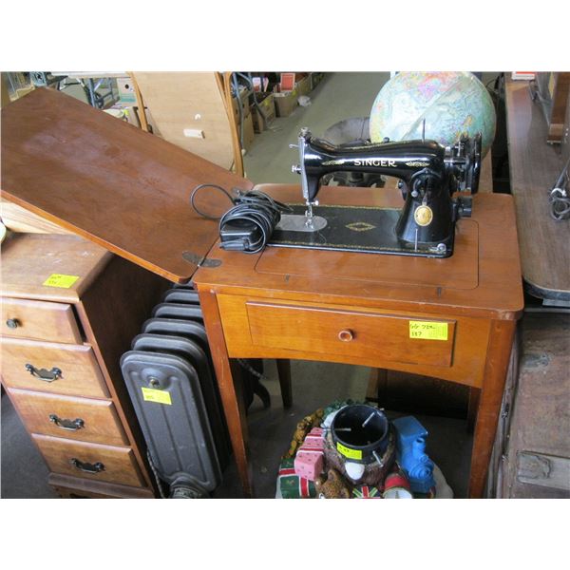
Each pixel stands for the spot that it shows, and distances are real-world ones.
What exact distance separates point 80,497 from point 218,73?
187 cm

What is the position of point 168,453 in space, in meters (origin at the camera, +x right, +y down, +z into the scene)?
(-0.32, 0.46, 1.53)

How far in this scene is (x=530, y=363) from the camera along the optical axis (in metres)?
1.12

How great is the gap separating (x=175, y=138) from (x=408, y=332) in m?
2.08

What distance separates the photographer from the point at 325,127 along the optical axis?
4254 millimetres

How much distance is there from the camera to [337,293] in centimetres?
109

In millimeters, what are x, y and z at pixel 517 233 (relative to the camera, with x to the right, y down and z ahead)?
(524, -117, 1251)

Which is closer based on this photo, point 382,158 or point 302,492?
point 382,158

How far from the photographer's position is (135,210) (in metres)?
1.33

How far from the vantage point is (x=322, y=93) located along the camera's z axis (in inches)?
198

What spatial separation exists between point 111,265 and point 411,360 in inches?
29.1

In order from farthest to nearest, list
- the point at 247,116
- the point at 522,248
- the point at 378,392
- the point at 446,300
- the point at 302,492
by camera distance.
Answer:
the point at 247,116, the point at 378,392, the point at 302,492, the point at 522,248, the point at 446,300

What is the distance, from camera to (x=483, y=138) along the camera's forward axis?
1497mm

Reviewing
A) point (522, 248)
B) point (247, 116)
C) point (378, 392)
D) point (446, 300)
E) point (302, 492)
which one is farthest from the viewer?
point (247, 116)

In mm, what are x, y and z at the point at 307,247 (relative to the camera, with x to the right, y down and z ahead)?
(50, -84, 1243)

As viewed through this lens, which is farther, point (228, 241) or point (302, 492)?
point (302, 492)

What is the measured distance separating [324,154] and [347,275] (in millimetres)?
282

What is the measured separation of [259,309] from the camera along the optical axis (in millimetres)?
1170

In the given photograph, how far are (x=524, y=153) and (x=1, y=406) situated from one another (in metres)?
2.01

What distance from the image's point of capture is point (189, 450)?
1514 millimetres

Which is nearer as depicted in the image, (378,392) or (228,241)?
(228,241)

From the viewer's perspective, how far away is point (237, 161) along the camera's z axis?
270cm

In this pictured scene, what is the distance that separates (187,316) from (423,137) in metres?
0.75
